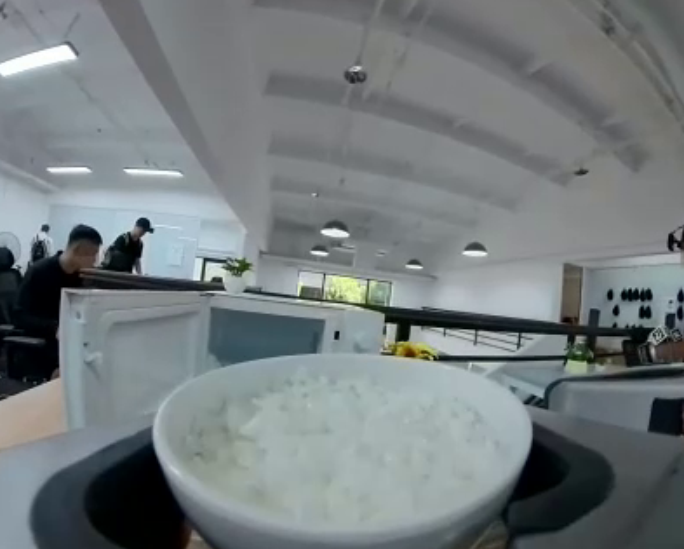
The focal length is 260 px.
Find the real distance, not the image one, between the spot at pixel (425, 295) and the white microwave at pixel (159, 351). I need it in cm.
About 675 cm
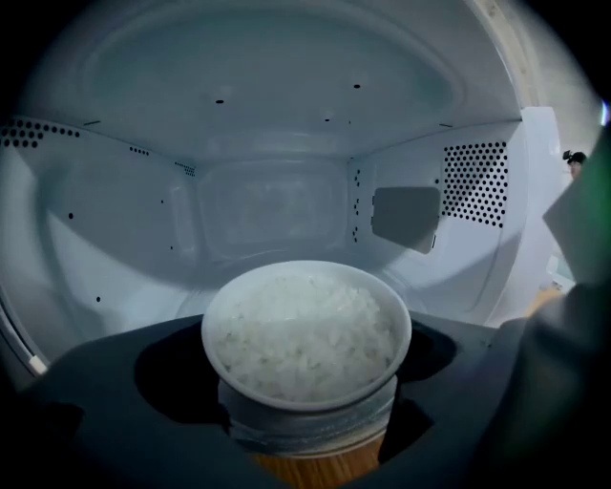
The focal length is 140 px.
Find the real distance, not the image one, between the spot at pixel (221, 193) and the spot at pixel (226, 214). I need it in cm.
About 4 cm
